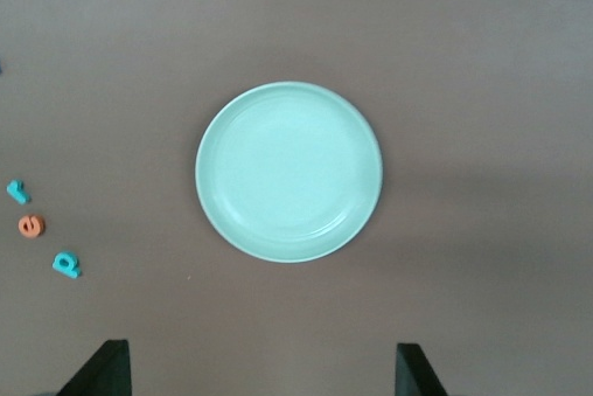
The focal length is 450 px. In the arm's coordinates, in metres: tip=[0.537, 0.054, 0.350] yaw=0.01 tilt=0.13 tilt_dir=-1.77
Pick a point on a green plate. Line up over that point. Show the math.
Green plate: at (290, 162)
Going straight down, the gripper lands at: (292, 166)
Gap right in the picture: about -0.003 m
Gap up in the picture: about 0.005 m
Picture right, in the arm's axes = (cos(yaw), sin(yaw)) = (cos(0.01), sin(0.01)) = (1.000, 0.010)
Picture up, in the arm's axes = (-sin(yaw), cos(yaw)) = (-0.010, 1.000)
Move = gap right * picture right + gap up * picture up = -0.003 * (1.000, 0.010) + 0.005 * (-0.010, 1.000) = (-0.003, 0.005) m
Target = tip + move = (0.537, 0.054) + (-0.003, 0.005) = (0.534, 0.059) m
Distance to move = sqrt((-0.003)^2 + 0.005^2) = 0.006 m
Lined up before the move (within 0.02 m)? 0.006 < 0.02, so yes
